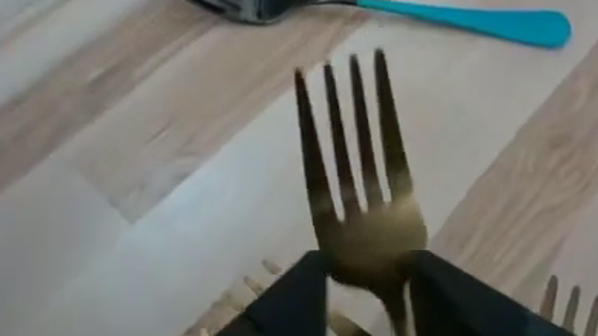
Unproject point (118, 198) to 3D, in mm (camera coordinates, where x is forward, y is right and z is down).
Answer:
(198, -70, 12)

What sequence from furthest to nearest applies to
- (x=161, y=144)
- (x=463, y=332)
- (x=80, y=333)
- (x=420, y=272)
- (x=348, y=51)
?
(x=348, y=51) → (x=161, y=144) → (x=80, y=333) → (x=420, y=272) → (x=463, y=332)

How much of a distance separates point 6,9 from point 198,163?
0.341ft

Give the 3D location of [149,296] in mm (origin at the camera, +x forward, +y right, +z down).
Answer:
(188, -56, 49)

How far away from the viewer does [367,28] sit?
0.24 m

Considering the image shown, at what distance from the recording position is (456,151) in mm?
223

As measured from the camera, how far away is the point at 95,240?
0.19 meters

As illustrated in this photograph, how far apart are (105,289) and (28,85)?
3.51 inches

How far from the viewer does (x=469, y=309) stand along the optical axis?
74mm

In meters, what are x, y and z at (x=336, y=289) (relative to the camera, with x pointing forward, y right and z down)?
(0.196, 0.015, 0.048)

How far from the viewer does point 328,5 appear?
237 millimetres

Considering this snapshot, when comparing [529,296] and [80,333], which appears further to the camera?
[529,296]

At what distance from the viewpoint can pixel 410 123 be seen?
224 mm

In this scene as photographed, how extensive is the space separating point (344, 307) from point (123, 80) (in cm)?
13.1

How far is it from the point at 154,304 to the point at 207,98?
0.284ft

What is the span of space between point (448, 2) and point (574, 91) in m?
0.08

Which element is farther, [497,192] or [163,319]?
[497,192]

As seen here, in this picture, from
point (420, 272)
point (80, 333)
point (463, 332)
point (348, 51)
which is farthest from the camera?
point (348, 51)

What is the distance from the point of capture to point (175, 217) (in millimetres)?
198

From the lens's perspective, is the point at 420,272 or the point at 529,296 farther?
the point at 529,296

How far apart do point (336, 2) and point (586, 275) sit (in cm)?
16.9

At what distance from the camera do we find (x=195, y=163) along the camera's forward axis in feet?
0.68

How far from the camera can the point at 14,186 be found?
19.4 centimetres
